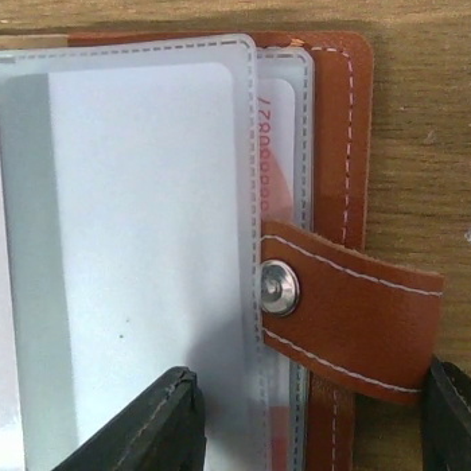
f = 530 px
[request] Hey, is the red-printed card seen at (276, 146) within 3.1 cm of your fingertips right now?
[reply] no
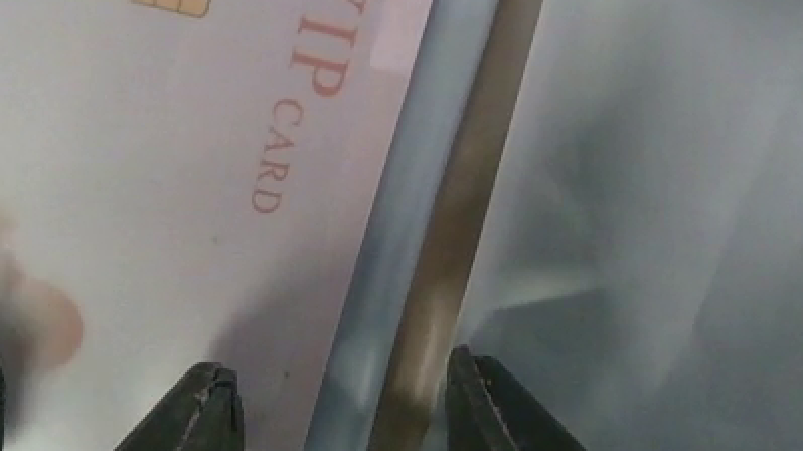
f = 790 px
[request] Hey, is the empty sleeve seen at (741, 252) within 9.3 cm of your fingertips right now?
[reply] yes
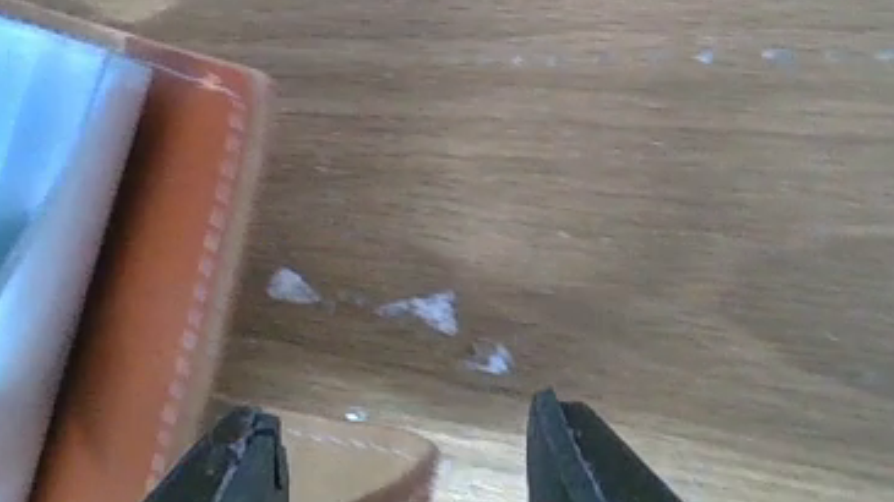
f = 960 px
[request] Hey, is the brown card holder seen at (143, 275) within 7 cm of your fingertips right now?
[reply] yes
